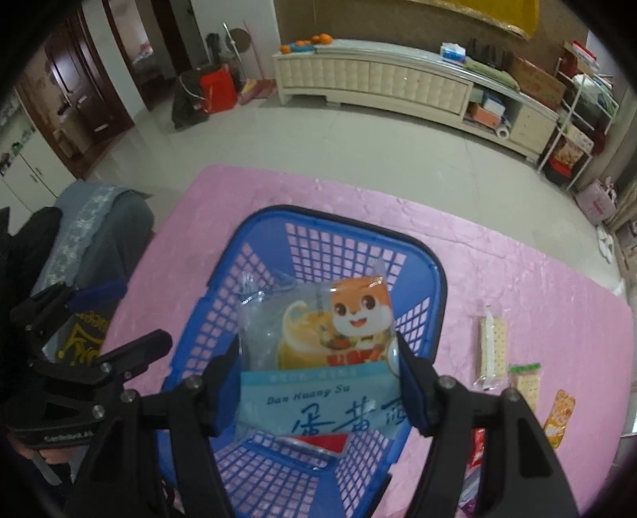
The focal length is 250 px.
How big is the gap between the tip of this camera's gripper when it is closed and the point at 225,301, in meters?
0.107

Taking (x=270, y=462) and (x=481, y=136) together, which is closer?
(x=270, y=462)

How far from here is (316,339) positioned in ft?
0.287

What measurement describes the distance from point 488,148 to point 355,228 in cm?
142.6

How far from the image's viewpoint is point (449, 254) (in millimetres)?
305

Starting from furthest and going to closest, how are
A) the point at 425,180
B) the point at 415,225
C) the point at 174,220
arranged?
the point at 425,180 → the point at 174,220 → the point at 415,225

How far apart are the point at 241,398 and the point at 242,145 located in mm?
1355

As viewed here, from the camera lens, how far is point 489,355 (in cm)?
23.0

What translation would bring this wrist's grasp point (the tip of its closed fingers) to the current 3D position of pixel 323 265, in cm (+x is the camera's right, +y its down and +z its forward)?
(0.3, -4.2, 11.7)

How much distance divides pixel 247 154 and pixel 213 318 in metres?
1.156

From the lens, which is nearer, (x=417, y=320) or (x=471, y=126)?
(x=417, y=320)

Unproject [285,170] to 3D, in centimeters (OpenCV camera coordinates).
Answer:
(-15.1, -44.9, 102.2)

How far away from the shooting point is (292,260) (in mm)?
256

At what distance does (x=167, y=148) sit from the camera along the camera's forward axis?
1285 millimetres

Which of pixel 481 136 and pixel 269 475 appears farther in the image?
pixel 481 136

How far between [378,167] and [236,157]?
2.339 ft

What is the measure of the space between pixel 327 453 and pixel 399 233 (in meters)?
0.222

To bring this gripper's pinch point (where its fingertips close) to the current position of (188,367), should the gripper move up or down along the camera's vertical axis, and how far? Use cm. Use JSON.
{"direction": "down", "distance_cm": 4.0}

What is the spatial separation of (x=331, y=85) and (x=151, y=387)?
1.522 meters

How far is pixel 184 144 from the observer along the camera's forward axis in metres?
1.264

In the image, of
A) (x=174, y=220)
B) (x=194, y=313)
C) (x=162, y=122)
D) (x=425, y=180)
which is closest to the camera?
(x=194, y=313)

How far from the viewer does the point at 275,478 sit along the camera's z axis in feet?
0.632

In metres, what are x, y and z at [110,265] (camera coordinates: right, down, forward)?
(-0.539, -0.013, 0.460)

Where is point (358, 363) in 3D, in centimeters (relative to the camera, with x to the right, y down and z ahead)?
(1.4, 3.3, 8.2)

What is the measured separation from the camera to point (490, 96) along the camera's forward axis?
810 millimetres

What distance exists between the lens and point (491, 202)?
873mm

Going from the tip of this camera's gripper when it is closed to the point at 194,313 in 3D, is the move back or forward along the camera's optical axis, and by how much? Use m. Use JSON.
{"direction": "forward", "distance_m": 0.039}
